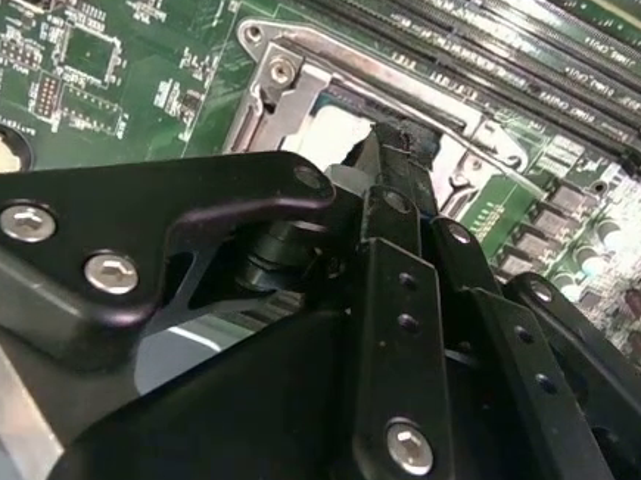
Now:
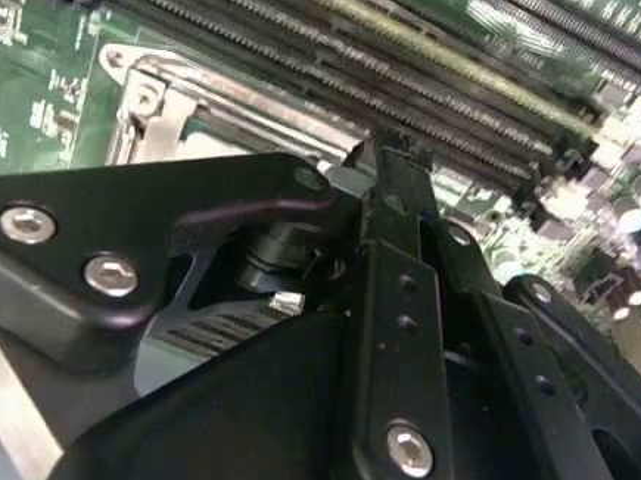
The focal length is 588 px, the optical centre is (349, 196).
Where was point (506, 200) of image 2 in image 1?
[613, 170]
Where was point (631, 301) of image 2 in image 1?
out of view
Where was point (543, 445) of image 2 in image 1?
on the gripper
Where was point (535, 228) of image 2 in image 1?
out of view
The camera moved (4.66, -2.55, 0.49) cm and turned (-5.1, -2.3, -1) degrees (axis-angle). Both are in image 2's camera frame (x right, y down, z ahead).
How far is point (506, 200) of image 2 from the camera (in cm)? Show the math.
Same point in image 1: (613, 170)
Lens distortion: small
Without the rotation = (613, 170) rotated by (5.1, 2.3, 1) degrees = (645, 121)
Disparity in x = 645 - 506 = 139 px
Pixels from centre = 645 - 349 = 296 px
Depth = (focal length × move right - pixels from centre × move ahead) / disparity = (588 × 4.66 - 296 × 0.49) / 139 = (2740.08 - 145.04) / 139 = 2595.04 / 139 = 18.7 cm
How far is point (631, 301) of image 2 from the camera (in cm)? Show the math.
Same point in image 1: out of view, so can't triangulate
Estimated depth ≈ 18.8 cm
